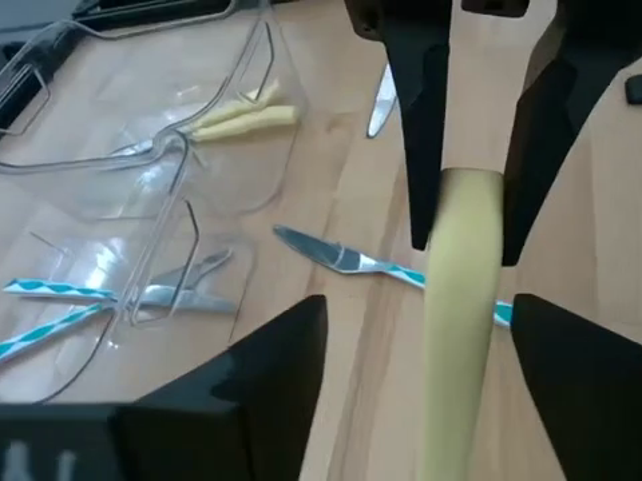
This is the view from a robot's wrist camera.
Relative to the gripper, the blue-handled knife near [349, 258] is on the left.
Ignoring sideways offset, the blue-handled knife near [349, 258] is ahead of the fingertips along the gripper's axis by 19 cm.
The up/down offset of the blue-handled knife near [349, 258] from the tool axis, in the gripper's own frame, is 6 cm down.
